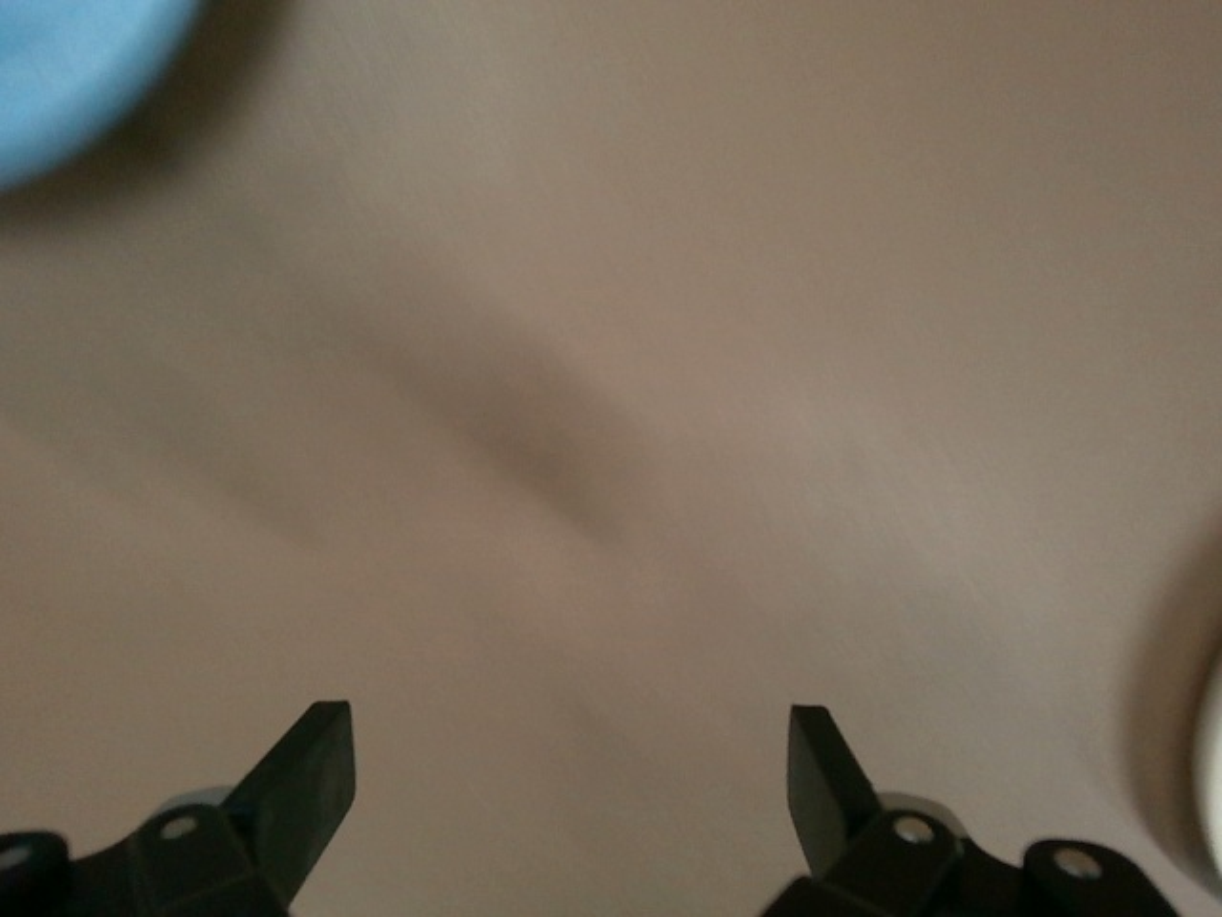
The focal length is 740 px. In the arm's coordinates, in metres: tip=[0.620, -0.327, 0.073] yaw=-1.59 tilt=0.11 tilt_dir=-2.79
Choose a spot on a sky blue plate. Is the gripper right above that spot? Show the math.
Sky blue plate: pixel (79, 58)
Going straight down, the gripper lands at: (575, 610)
Error right in the image: about -0.122 m
Error up in the image: about 0.162 m
Image right, in the arm's axes = (cos(yaw), sin(yaw)) = (cos(-1.59), sin(-1.59)) = (-0.019, -1.000)
Image up, in the arm's axes = (-sin(yaw), cos(yaw)) = (1.000, -0.019)
Move = error right * image right + error up * image up = -0.122 * (-0.019, -1.000) + 0.162 * (1.000, -0.019) = (0.164, 0.119) m
New position = tip + move = (0.620, -0.327) + (0.164, 0.119) = (0.784, -0.208) m
Distance to move = sqrt(0.164^2 + 0.119^2) = 0.203 m
Lined up (within 0.02 m)? 0.203 >= 0.02, so no
